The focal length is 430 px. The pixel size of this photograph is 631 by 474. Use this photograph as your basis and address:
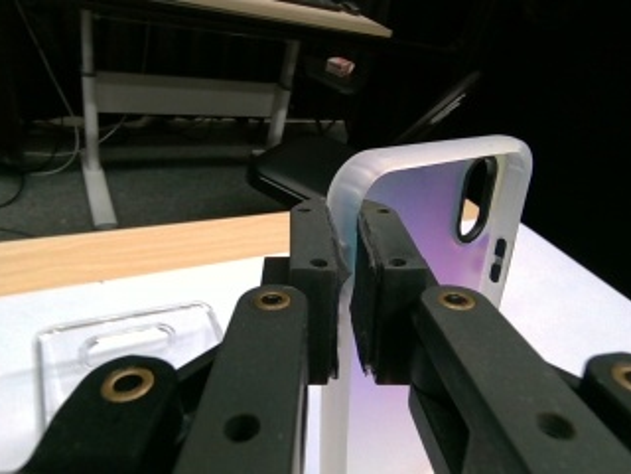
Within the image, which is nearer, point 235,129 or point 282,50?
point 282,50

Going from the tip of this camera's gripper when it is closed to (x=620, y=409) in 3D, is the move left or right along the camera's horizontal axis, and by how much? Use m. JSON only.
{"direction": "right", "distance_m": 0.030}

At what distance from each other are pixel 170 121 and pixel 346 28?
1.277m

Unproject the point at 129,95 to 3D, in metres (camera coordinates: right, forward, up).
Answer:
(-0.659, 1.504, 0.499)

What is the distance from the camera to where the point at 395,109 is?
150.6 centimetres

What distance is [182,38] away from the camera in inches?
62.93

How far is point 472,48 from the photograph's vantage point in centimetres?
132.5

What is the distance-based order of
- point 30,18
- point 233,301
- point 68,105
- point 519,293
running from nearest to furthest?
1. point 233,301
2. point 519,293
3. point 30,18
4. point 68,105

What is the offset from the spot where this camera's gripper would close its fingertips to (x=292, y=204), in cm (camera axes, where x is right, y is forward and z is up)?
(-6.3, 91.6, 8.0)

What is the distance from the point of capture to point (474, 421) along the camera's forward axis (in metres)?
0.056

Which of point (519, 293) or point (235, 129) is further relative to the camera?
point (235, 129)

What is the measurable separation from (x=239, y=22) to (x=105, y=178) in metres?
0.927

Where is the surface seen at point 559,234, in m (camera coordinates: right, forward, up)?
(0.643, 1.128, 0.008)

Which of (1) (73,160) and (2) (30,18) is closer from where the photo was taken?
(2) (30,18)

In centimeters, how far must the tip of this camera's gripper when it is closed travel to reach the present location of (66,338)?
29.1

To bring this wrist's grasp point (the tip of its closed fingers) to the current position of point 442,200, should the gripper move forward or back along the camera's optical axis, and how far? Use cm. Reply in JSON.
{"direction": "forward", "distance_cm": 5.9}

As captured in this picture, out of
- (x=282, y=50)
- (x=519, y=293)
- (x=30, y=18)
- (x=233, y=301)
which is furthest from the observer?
(x=282, y=50)

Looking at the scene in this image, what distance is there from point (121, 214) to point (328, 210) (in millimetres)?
1529

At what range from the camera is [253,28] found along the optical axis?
3.422ft

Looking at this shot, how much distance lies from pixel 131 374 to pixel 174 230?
437 millimetres

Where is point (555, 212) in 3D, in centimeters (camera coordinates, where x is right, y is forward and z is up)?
(63.8, 113.7, 6.5)

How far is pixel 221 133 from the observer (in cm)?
221.0

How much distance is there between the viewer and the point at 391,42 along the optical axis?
4.118 feet

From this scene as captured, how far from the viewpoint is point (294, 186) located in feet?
3.370

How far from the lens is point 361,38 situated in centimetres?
120.7

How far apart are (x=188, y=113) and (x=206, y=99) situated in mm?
89

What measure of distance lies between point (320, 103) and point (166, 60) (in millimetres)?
988
